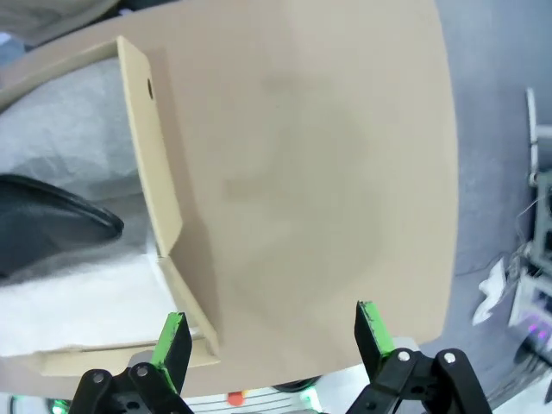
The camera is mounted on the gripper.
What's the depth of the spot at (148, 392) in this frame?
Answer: It's roughly 8 centimeters from the lens.
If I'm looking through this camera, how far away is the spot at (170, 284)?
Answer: About 30 centimeters.
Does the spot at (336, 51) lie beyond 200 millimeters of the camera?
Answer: yes
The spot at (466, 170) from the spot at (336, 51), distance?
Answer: Around 139 centimeters, point to point.
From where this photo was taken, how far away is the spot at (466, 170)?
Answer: 141 centimeters, roughly.
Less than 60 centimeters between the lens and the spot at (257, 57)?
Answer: yes
